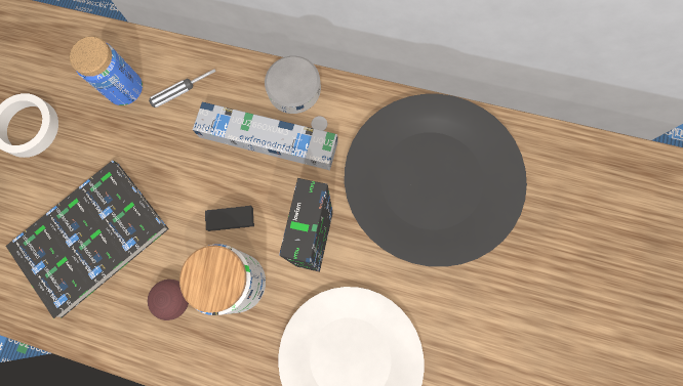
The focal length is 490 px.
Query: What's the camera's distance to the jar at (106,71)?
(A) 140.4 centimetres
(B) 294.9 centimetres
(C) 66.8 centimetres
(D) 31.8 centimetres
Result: C
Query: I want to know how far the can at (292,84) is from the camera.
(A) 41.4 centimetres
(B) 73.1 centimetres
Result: B
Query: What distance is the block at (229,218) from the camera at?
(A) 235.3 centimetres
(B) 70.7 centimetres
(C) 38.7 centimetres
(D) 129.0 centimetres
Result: B
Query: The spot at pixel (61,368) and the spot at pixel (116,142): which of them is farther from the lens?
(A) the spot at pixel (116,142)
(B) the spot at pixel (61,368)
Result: B
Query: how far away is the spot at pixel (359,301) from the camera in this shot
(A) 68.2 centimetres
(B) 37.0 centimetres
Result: A
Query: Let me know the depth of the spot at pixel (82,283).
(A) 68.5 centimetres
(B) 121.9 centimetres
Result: A
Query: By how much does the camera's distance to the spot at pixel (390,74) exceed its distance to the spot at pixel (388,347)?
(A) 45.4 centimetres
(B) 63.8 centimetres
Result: B
